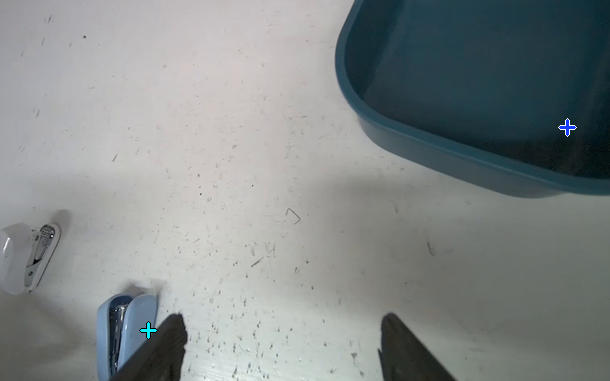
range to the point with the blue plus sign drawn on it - 184 millimetres.
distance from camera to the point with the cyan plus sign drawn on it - 211 millimetres.
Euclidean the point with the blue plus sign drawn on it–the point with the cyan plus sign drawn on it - 320 millimetres.
